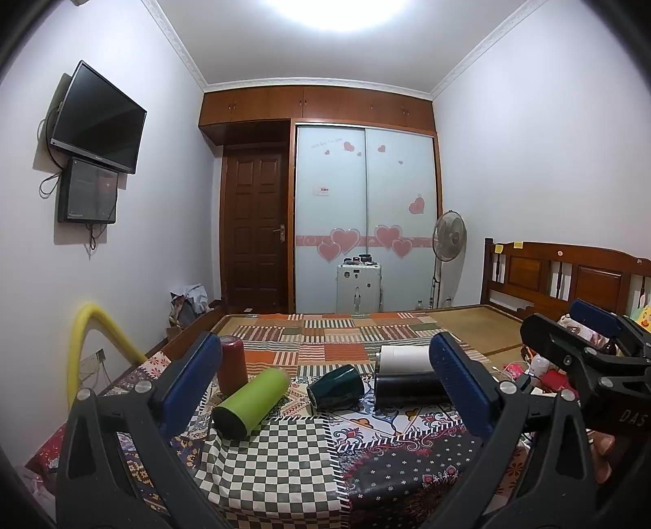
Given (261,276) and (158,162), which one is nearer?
(158,162)

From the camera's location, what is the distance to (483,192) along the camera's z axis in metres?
1.686

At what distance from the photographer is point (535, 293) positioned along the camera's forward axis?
44.39 inches

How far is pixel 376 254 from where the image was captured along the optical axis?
2413mm

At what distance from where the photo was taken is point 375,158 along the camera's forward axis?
7.632ft

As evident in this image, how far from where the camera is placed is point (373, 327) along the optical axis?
4.363ft

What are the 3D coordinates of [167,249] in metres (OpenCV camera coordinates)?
(-1.313, -0.104, 1.763)

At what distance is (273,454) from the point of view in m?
0.274

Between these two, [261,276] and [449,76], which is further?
[261,276]

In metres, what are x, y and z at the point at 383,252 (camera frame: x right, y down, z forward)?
(0.559, -0.092, 2.415)

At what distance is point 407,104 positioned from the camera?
7.424 feet

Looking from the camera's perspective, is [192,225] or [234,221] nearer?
[192,225]

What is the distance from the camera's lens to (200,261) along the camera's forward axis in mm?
2526

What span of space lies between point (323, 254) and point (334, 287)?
1.116ft

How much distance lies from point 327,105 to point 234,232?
1817 millimetres

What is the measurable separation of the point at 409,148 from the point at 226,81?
6.889 feet

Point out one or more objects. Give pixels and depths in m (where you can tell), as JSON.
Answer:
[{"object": "black cup", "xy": [409, 390], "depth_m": 0.374}, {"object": "bed", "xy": [366, 326], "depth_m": 1.361}, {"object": "dark red cup", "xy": [232, 365], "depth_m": 0.395}, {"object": "white cup", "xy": [407, 358], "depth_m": 0.446}, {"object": "cloth", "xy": [285, 460], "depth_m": 0.263}, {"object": "yellow tube", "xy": [75, 346]}]

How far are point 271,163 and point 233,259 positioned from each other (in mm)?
1256
